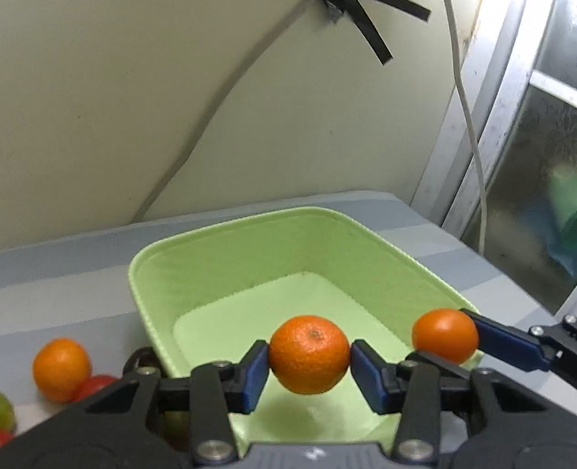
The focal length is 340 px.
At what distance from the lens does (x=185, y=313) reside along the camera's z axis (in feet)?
0.729

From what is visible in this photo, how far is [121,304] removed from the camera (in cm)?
22.3

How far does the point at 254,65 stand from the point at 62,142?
0.195m

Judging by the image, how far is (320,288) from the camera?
0.888ft

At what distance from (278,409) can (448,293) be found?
12.8cm

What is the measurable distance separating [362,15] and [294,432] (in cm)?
39.6

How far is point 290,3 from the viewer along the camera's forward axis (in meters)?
0.285

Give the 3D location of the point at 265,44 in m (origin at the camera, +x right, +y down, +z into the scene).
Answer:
(-0.026, -0.189, 0.300)

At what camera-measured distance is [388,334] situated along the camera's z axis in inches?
9.28

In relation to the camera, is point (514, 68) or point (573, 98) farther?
point (514, 68)

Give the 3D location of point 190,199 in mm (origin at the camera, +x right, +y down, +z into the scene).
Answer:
(-104, -38, 352)

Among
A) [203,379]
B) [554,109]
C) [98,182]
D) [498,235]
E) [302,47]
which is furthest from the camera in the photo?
[498,235]

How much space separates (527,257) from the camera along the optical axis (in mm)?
428

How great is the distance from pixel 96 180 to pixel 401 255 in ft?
0.913

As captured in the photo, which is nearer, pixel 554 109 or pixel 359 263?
pixel 359 263

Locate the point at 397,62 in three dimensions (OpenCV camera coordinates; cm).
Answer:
(13.4, -22.5, 38.3)

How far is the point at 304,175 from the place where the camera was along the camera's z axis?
413 millimetres

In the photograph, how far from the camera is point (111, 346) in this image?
186mm

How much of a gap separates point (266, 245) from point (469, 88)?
393mm

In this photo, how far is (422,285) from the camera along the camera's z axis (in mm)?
216

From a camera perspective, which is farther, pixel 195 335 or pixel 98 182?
pixel 98 182

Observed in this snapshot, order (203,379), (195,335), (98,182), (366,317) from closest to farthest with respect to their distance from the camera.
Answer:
1. (203,379)
2. (195,335)
3. (366,317)
4. (98,182)

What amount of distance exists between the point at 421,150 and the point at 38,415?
0.551 meters
